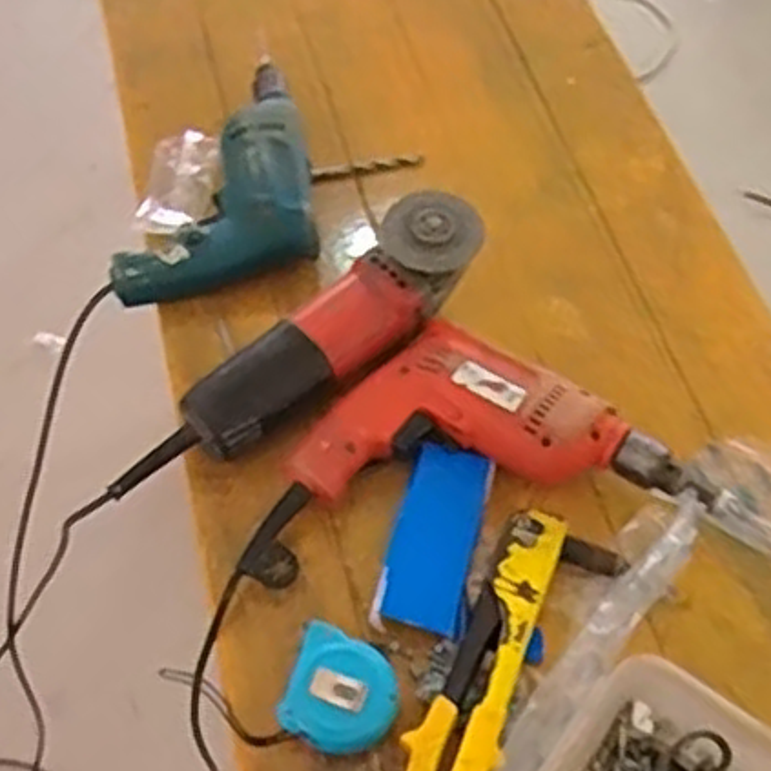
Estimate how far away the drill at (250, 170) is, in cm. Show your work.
Opposite edges: (287, 86), (120, 302)
Real size ≈ 22.7 cm
Size in the image = sqrt((287 - 120)^2 + (302 - 86)^2) = 273 px
Focal length ≈ 1090 px
Distance = focal length * real size / size in the image = 1090 * 22.7 / 273 = 90.6 cm
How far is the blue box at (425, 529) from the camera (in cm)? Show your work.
Opposite edges: (451, 447), (413, 629)
Real size ≈ 12.6 cm
Size in the image = sqrt((451 - 413)^2 + (629 - 447)^2) = 186 px
Distance = focal length * real size / size in the image = 1090 * 12.6 / 186 = 73.8 cm
